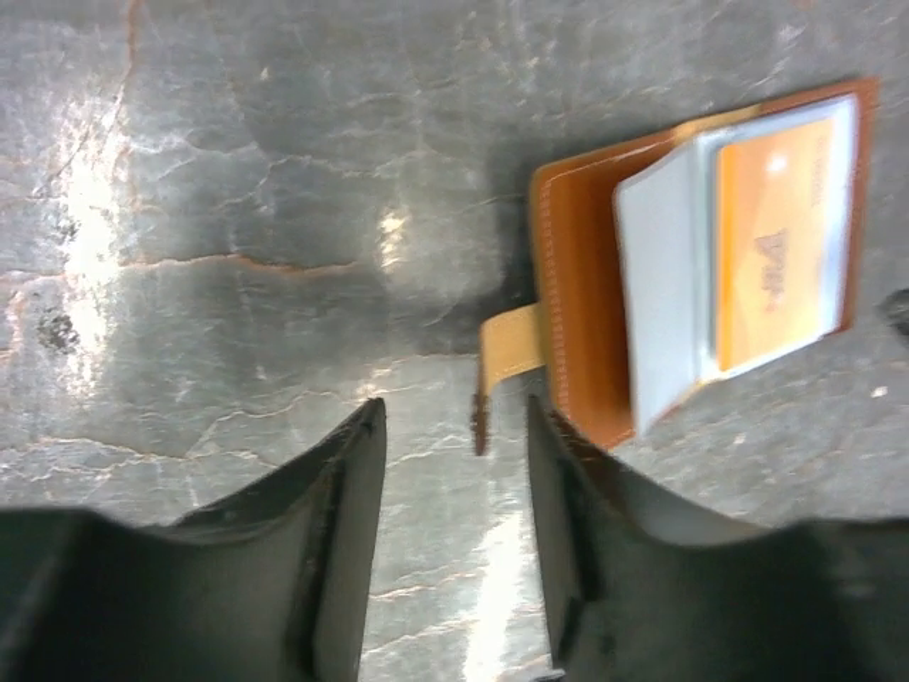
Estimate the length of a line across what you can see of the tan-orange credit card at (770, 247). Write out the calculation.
Actual span ≈ 8.6 cm
Opposite edges: (767, 354), (775, 133)
Span in the image = √((775 - 767)² + (354 - 133)²) = 221 px
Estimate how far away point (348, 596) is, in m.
0.102
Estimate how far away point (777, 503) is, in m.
0.285
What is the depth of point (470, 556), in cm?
21.2
